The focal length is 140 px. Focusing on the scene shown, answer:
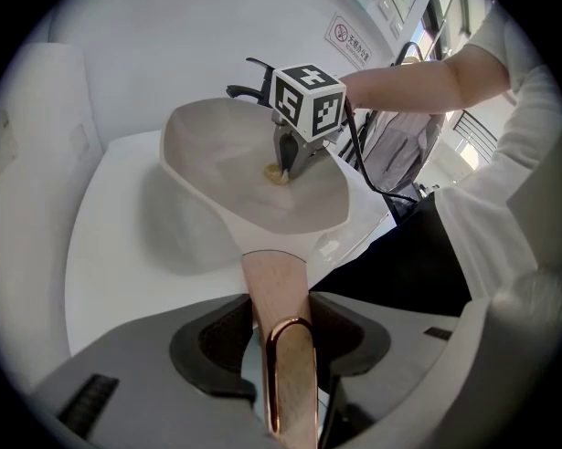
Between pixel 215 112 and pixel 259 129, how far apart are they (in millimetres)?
105

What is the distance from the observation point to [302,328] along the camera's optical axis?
0.075m

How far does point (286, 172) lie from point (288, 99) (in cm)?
14.8

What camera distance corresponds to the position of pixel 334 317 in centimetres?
6.2

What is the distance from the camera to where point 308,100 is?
0.114 metres

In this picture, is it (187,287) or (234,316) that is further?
(187,287)

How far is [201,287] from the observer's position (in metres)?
0.120

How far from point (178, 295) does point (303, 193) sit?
256mm

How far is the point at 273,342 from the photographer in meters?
0.068

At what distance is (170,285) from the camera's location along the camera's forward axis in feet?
0.364

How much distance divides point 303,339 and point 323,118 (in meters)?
0.218

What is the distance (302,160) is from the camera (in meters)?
0.227

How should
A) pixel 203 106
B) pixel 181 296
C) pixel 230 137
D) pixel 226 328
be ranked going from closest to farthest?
pixel 226 328
pixel 181 296
pixel 203 106
pixel 230 137

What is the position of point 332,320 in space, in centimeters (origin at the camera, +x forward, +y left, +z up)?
(6.3, -2.8, -5.2)

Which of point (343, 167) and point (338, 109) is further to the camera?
point (343, 167)

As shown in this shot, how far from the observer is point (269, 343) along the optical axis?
6.8cm

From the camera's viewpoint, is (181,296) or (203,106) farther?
(203,106)

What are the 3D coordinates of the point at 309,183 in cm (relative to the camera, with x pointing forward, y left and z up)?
(26.8, -5.7, 8.2)

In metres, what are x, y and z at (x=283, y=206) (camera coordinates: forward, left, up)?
(0.257, -0.005, 0.034)

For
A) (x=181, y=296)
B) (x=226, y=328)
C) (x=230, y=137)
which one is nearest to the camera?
(x=226, y=328)

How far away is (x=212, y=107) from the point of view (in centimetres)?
19.7

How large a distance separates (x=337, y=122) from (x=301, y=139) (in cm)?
6.4

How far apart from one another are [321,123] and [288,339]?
217mm
